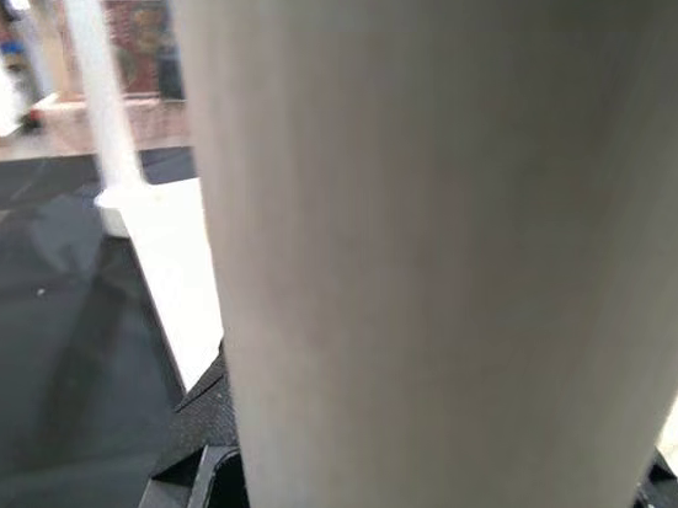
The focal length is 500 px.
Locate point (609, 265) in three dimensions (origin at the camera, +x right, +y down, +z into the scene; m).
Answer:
(0.023, 0.001, 0.043)

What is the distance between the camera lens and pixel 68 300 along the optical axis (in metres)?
0.283

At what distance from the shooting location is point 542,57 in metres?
0.036

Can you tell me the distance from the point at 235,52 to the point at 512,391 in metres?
0.041

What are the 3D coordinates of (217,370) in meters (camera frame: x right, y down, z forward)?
(-0.019, 0.018, 0.078)

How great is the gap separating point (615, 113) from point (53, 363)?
0.890 feet

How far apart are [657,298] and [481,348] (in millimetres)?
17

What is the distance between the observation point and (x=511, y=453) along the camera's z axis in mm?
53

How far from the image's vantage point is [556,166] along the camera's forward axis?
39mm

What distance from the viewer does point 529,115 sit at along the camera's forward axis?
38 millimetres

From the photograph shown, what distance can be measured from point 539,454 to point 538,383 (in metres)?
0.010

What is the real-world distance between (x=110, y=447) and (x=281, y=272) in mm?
197

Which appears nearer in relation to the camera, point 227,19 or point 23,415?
point 227,19

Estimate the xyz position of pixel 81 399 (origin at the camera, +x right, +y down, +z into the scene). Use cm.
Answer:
(-11.7, 6.6, 22.7)

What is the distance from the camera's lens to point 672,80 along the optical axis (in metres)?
0.037

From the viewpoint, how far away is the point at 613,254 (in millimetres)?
43

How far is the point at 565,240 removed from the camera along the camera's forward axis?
1.65 inches

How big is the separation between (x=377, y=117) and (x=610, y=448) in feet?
0.146

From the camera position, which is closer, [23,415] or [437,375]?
[437,375]

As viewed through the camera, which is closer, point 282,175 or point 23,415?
point 282,175

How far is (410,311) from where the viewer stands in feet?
0.154
